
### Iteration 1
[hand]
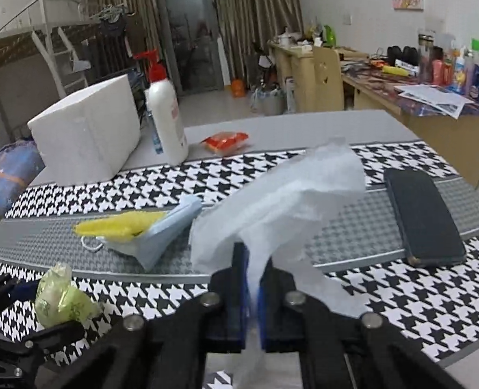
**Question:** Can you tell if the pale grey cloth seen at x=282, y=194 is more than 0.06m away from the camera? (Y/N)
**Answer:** Y


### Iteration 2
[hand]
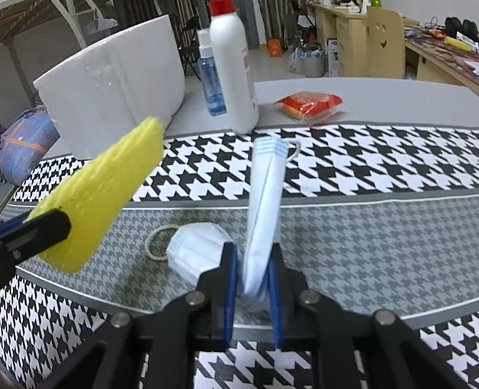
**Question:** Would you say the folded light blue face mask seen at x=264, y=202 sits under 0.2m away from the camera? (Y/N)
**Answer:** Y

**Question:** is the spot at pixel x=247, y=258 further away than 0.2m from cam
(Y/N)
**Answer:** N

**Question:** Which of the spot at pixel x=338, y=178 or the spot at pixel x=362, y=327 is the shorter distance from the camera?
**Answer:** That would be the spot at pixel x=362, y=327.

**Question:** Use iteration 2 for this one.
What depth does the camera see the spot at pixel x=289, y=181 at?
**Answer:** Around 0.230m.

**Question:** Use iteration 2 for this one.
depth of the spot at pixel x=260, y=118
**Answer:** The camera is 0.322m from the spot at pixel x=260, y=118.

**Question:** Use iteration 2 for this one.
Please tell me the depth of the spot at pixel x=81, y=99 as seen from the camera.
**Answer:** Approximately 0.259m.

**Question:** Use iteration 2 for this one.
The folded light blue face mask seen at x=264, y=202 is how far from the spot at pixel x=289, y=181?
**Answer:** They're about 0.119m apart.

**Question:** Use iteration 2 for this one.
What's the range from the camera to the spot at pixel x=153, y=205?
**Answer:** Close to 0.244m.

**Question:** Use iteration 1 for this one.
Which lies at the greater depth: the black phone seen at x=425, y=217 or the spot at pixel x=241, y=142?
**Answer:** It would be the spot at pixel x=241, y=142.

